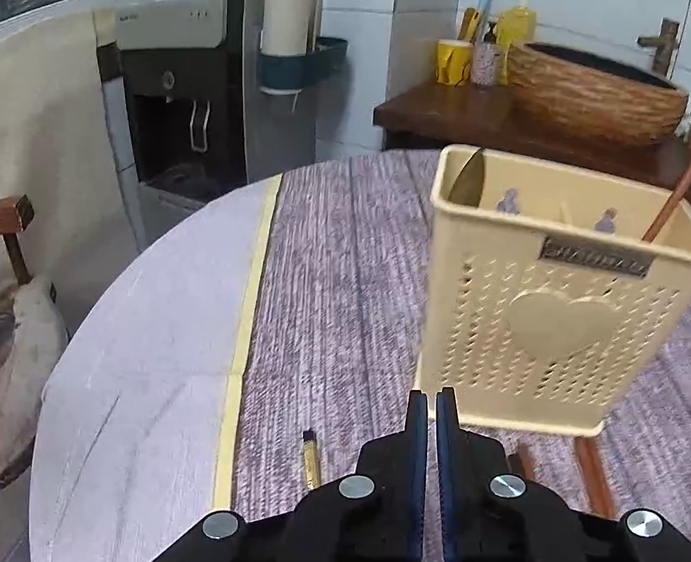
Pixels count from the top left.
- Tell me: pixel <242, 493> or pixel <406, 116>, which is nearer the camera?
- pixel <242, 493>
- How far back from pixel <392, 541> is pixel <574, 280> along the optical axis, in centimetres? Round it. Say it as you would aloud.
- eleven centimetres
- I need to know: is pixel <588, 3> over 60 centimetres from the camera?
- yes
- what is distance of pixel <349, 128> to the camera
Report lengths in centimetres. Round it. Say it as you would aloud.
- ninety centimetres
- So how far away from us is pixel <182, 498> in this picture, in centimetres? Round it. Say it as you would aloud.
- twenty-two centimetres
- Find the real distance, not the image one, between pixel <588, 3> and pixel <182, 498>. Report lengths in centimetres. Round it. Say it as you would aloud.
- one hundred twenty centimetres
